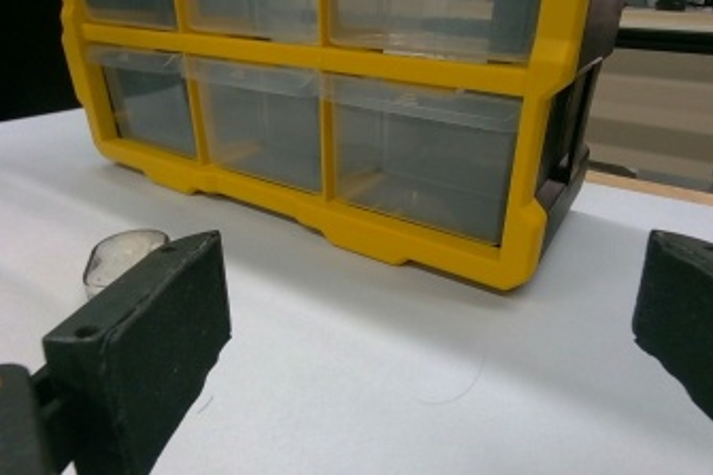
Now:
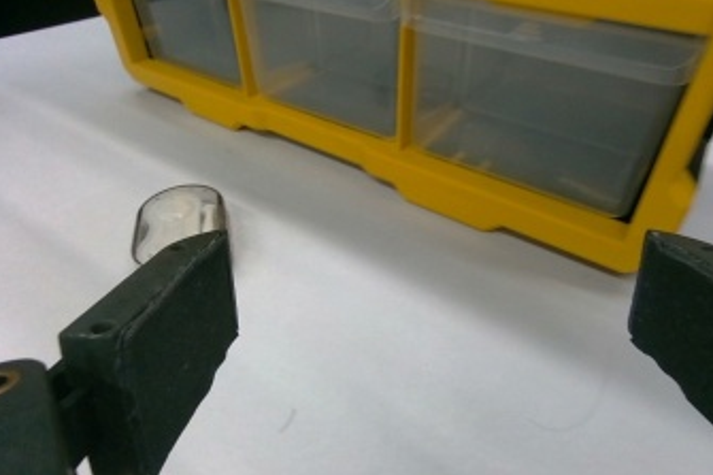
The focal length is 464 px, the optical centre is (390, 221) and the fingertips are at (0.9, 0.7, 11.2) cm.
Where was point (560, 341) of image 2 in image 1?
[448, 342]
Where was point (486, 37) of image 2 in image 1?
[380, 104]
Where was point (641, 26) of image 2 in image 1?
[482, 92]
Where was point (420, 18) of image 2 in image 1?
[333, 92]
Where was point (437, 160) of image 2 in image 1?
[357, 209]
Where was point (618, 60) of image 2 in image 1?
[468, 117]
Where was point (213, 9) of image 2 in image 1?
[176, 95]
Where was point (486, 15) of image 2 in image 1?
[380, 90]
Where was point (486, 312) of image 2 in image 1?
[388, 323]
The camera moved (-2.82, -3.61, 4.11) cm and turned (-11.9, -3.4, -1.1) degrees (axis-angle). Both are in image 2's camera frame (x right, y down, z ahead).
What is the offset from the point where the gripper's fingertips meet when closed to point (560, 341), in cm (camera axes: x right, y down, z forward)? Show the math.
Same point in image 1: (448, 342)
Lens distortion: small
Without the rotation = (448, 342) rotated by (11.9, 3.4, 1.1) degrees = (473, 245)
Shift in y = 245 - 341 = -96 px
Pixels from centre = 245 - 221 = 24 px
Depth = (focal length * move down - pixels from centre * move ahead) / shift = (464 * (-3.61) - 24 * 4.11) / (-96) = (-1675.04 - 98.64) / (-96) = -1773.68 / (-96) = 18.5 cm
Right of the camera = (x - centre x) * depth / focal length = (560 - 390) * 18.5 / 464 = 6.8 cm
Down from the camera = (y - centre y) * depth / focal length = (341 - 221) * 18.5 / 464 = 4.8 cm
From the fingertips = (right, down, depth) - fingertips = (6.8, 4.8, 18.5) - (0.9, 0.7, 11.2) = (5.9, 4.1, 7.3) cm
Between the fingers? no
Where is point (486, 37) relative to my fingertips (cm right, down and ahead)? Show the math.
Same point in image 1: (380, 104)
Lens distortion: small
Without the rotation = (380, 104) rotated by (11.9, 3.4, 1.1) degrees = (411, -6)
Shift in x = 411 - 486 = -75 px
Pixels from centre = 411 - 390 = 21 px
Depth = (focal length * move right - pixels from centre * move ahead) / shift = (464 * (-2.82) - 21 * 4.11) / (-75) = (-1308.48 - 86.31) / (-75) = -1394.79 / (-75) = 18.6 cm
Right of the camera = (x - centre x) * depth / focal length = (486 - 390) * 18.6 / 464 = 3.8 cm
Down from the camera = (y - centre y) * depth / focal length = (37 - 221) * 18.6 / 464 = -7.4 cm
From the fingertips = (right, down, depth) - fingertips = (3.8, -7.4, 18.6) - (0.9, 0.7, 11.2) = (2.9, -8.1, 7.4) cm
Between the fingers? no
